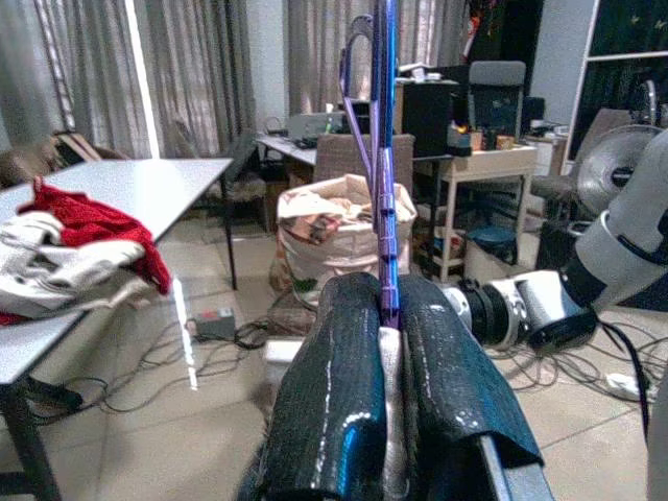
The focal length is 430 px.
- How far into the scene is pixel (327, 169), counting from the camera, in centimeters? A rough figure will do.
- 141 centimeters.
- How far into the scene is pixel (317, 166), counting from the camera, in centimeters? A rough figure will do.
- 142 centimeters.
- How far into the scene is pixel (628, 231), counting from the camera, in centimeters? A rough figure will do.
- 32 centimeters.
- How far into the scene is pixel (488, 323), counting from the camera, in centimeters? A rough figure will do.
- 37 centimeters.
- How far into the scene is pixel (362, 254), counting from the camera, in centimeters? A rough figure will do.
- 108 centimeters.
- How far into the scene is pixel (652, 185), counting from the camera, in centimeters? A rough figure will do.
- 30 centimeters.
